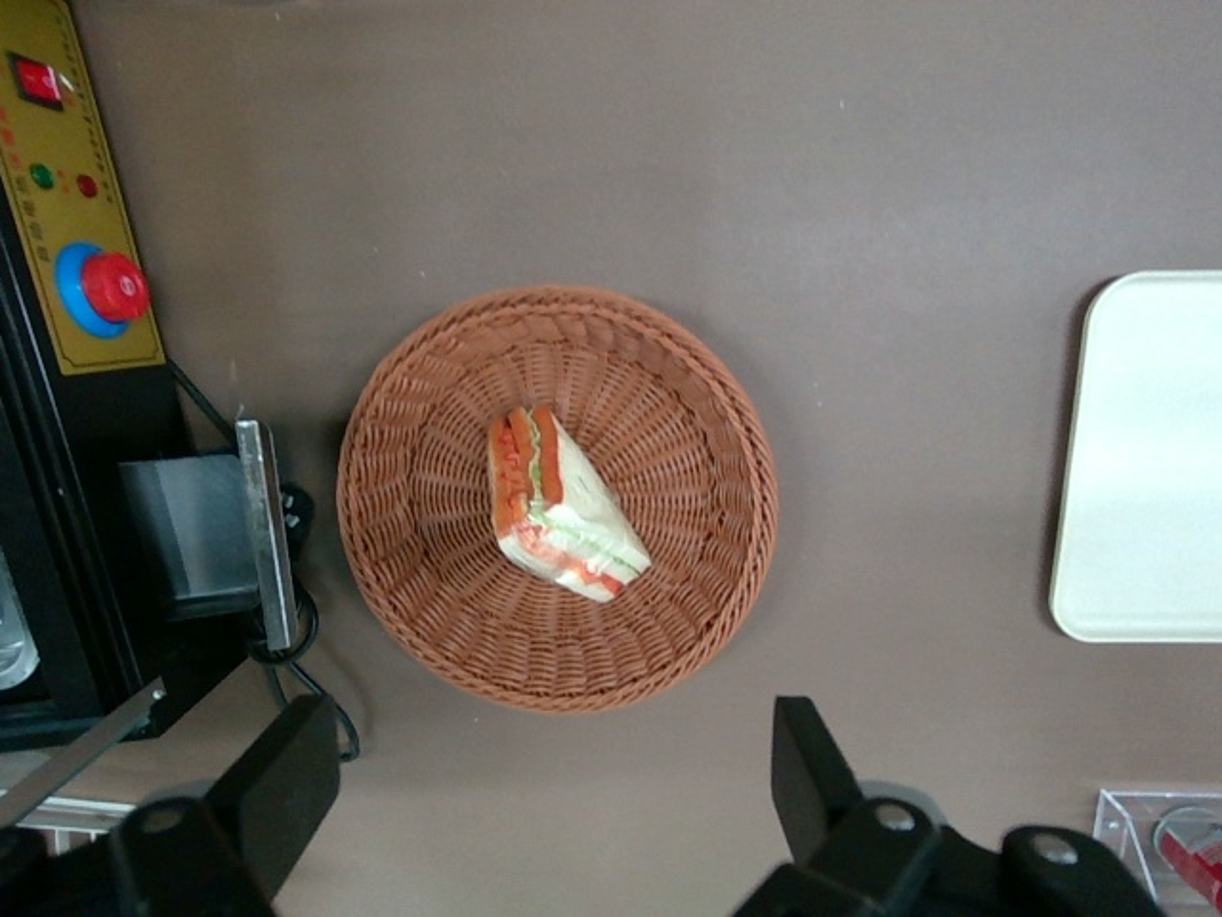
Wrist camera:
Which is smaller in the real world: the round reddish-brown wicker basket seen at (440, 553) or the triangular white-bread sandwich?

triangular white-bread sandwich

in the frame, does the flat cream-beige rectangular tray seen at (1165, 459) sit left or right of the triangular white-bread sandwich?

right

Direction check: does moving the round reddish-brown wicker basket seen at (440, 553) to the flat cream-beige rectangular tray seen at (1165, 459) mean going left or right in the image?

right

